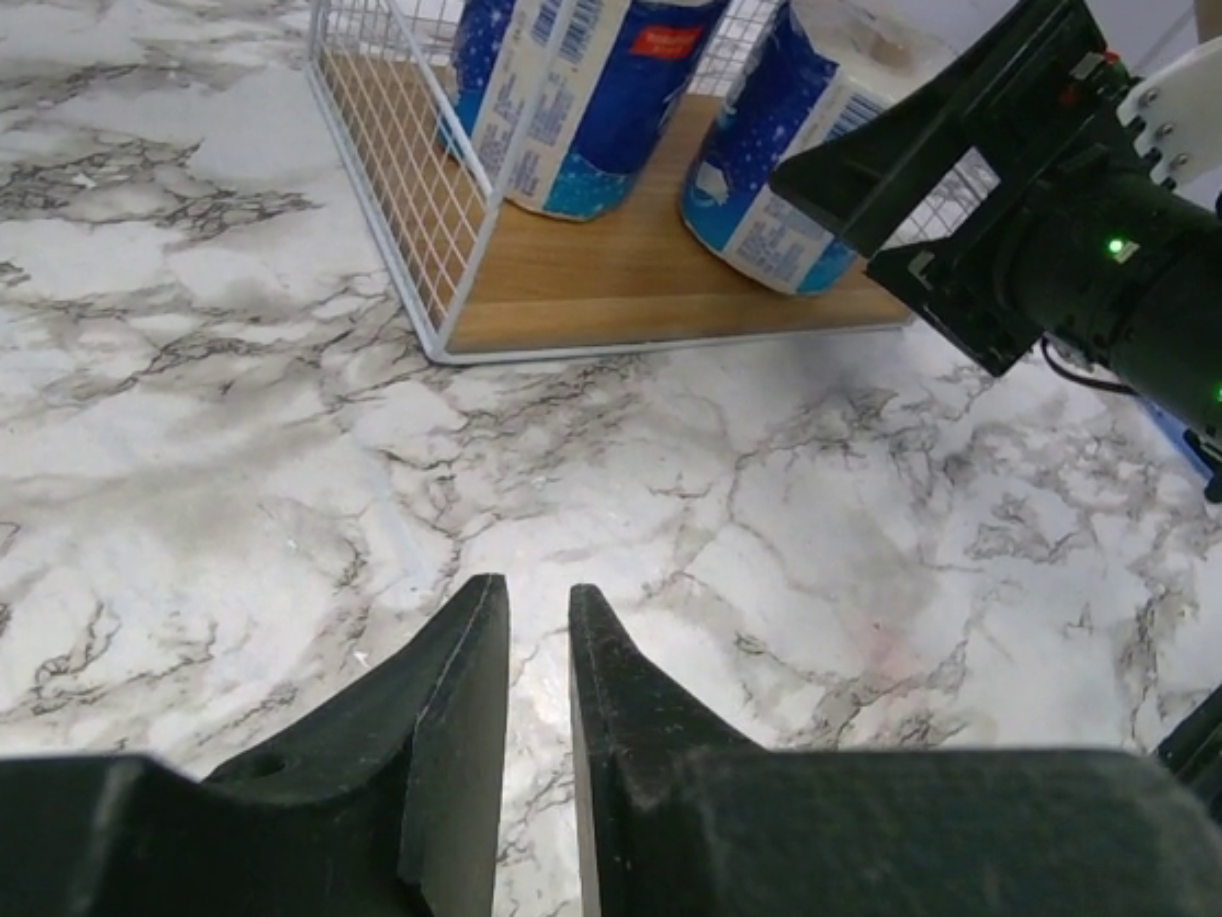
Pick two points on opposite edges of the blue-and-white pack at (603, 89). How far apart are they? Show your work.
True size ≈ 10.1 cm
Opposite edges: (457, 89), (685, 89)
Size in pixels = 685 - 457 = 228 px
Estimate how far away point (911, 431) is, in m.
0.45
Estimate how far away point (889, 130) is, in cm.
32.6
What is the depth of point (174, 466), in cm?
28.4
